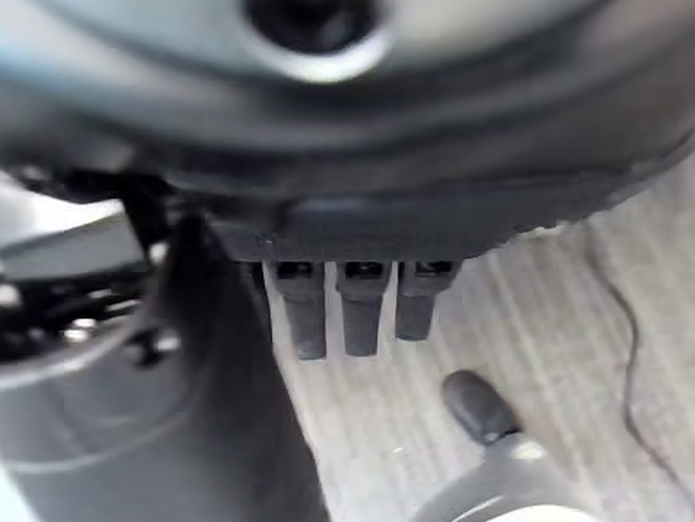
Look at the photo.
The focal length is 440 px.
1. How much distance separates the camera from the spot at (369, 274)? Answer in centimeters.
13.4 cm
2. What's the depth of the spot at (526, 299) in this frame? Answer in centimeters.
67.2 cm
3. The spot at (643, 249) is how far from the camera? Answer in centimeters.
66.4 cm
